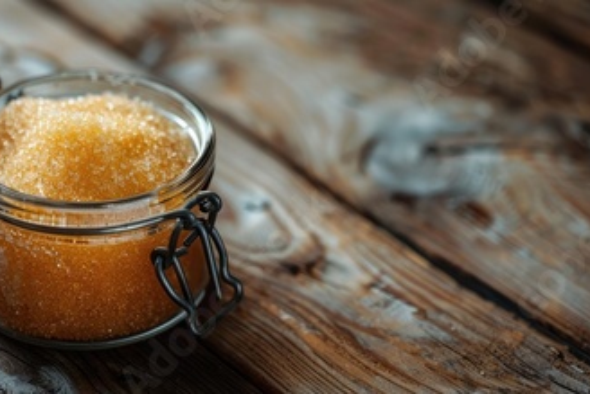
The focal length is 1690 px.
The brown sugar near [78, 175] and the metal wire clasp near [211, 261] sit about 0.051 m from each other.
Of the surface at [389, 241] and the metal wire clasp near [211, 261], the more remote from the camera is the surface at [389, 241].
Measured from the camera, the brown sugar near [78, 175] is 0.544 m away.
